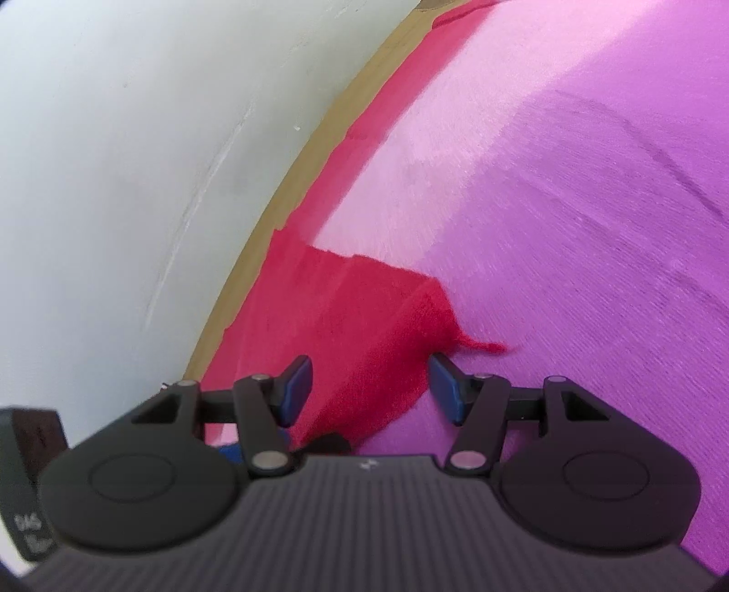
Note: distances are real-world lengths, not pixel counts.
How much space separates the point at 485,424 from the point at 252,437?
0.174 feet

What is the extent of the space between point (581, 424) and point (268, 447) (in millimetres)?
71

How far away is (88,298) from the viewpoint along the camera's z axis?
2.097 feet

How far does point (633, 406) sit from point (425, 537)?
9.6 centimetres

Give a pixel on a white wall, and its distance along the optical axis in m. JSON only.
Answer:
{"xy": [137, 160], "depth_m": 0.568}

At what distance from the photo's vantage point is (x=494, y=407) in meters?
0.08

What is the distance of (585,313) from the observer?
121 mm

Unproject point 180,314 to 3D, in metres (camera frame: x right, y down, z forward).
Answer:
(-0.476, 0.020, 0.747)

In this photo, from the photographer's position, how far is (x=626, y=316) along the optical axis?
0.344 ft

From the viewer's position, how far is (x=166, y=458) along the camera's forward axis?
0.180 feet

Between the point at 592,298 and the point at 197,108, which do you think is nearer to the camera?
the point at 592,298

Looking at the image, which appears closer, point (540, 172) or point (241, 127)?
point (540, 172)

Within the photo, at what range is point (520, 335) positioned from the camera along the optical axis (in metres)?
0.14

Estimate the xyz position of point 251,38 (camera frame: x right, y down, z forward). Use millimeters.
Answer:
(-265, -589, 537)

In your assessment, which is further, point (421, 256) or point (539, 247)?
point (421, 256)

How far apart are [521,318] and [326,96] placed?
719 mm

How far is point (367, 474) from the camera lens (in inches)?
2.29

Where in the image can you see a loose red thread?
(485, 346)

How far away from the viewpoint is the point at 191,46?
19.62 inches
